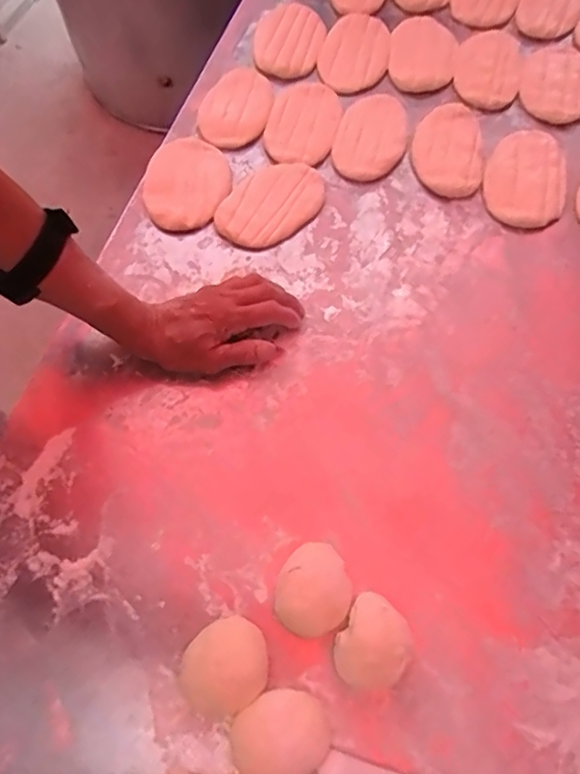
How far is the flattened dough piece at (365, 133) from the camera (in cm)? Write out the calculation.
Opposite edges: (369, 95), (369, 181)
Real size ≈ 9.7 cm
Size in the image = 181 - 95 = 86 px
Focal length ≈ 580 px
Distance from the camera = focal length * real size / size in the image = 580 * 9.7 / 86 = 65.4 cm
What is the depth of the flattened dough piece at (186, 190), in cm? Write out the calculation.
Opposite edges: (187, 137), (187, 232)
Real size ≈ 10.1 cm
Size in the image = 232 - 137 = 95 px
Distance from the camera = focal length * real size / size in the image = 580 * 10.1 / 95 = 61.7 cm
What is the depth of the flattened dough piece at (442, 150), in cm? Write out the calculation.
Opposite edges: (449, 103), (449, 198)
Real size ≈ 10.5 cm
Size in the image = 198 - 103 = 95 px
Distance from the camera = focal length * real size / size in the image = 580 * 10.5 / 95 = 64.1 cm
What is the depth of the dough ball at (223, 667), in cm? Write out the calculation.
Opposite edges: (223, 617), (223, 720)
Real size ≈ 7.3 cm
Size in the image = 720 - 617 = 103 px
Distance from the camera = focal length * real size / size in the image = 580 * 7.3 / 103 = 41.1 cm
